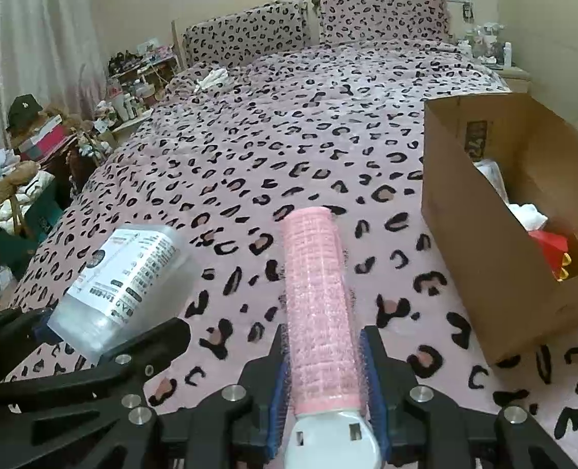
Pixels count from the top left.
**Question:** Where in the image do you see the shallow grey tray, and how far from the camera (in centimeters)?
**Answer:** I can't tell, because I don't see any shallow grey tray.

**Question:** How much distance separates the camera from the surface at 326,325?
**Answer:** Depth: 9.3 cm.

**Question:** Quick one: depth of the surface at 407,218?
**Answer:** Roughly 39.1 cm.

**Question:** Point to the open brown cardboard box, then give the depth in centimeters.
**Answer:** 496,265, 20.7 cm

